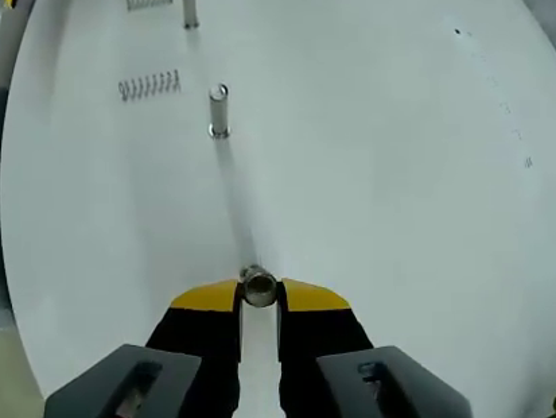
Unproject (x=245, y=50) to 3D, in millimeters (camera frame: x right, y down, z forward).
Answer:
(-27, -141, 227)

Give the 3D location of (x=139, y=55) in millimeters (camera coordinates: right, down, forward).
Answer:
(-124, -134, 207)

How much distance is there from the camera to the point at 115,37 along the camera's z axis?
0.674 ft

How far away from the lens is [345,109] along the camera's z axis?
0.234 m

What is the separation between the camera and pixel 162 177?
0.642 ft

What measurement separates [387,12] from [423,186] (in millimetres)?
224

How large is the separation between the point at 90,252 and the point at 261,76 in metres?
0.200

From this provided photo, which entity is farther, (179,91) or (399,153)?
(399,153)

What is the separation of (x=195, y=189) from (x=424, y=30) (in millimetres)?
345

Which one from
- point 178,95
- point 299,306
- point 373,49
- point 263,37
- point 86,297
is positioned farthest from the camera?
point 373,49

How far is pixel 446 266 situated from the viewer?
0.228m

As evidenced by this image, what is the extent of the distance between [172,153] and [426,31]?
34.4cm

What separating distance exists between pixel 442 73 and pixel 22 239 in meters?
0.461

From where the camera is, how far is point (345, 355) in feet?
0.213

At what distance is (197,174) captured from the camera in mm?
201

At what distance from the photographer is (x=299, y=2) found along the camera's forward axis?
25.2cm

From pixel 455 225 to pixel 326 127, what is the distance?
15.8cm

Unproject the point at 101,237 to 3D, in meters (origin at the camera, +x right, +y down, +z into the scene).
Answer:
(-0.126, 0.026, 0.179)

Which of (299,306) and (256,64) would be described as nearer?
(299,306)

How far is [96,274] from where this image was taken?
174mm

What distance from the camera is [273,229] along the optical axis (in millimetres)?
205

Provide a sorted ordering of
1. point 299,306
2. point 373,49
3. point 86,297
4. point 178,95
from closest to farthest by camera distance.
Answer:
point 299,306 < point 86,297 < point 178,95 < point 373,49
